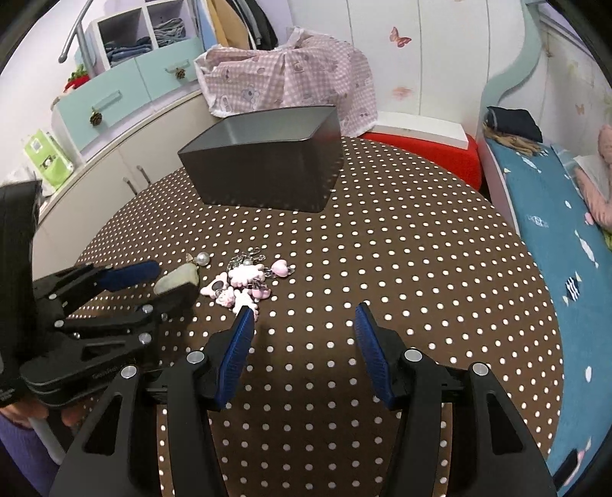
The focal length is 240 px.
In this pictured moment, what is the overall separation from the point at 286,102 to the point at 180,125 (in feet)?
1.532

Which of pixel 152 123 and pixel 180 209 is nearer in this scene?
pixel 180 209

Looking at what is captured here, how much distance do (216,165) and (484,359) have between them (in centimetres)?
25.5

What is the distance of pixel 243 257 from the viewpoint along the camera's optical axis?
0.183 meters

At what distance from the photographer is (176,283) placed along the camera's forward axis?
167 millimetres

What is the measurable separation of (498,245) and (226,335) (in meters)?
0.205

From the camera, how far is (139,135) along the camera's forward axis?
2.114ft

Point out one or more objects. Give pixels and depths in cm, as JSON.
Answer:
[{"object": "pink charms", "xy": [245, 283], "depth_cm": 15.6}, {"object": "pendant", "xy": [178, 279], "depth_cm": 16.9}]

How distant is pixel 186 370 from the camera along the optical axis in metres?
0.066

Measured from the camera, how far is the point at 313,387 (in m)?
0.115

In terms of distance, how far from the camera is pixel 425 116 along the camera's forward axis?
1.123 meters

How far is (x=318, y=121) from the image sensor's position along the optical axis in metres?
0.200

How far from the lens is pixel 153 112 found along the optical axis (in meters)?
0.735

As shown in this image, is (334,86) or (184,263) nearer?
(184,263)

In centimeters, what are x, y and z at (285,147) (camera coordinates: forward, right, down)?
(15.9, -1.1, -7.8)

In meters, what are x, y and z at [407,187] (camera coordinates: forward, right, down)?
(0.206, 0.103, -0.065)

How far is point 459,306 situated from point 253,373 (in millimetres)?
135

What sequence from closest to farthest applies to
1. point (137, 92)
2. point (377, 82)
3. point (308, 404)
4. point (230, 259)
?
1. point (308, 404)
2. point (230, 259)
3. point (137, 92)
4. point (377, 82)
